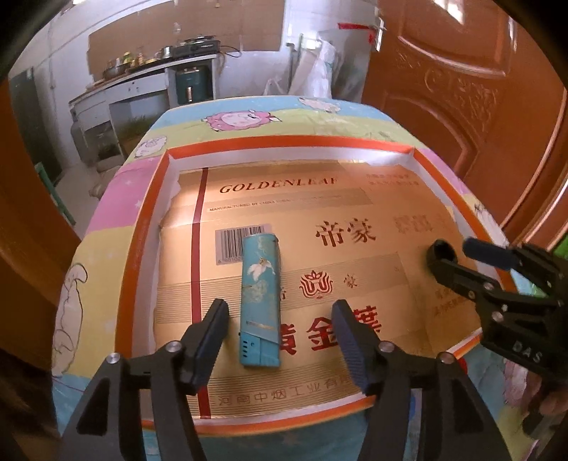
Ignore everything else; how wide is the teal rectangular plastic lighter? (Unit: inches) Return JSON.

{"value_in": 0.9}

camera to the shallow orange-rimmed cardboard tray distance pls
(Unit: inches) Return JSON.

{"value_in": 5.1}

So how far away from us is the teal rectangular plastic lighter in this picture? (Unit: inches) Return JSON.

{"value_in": 4.6}

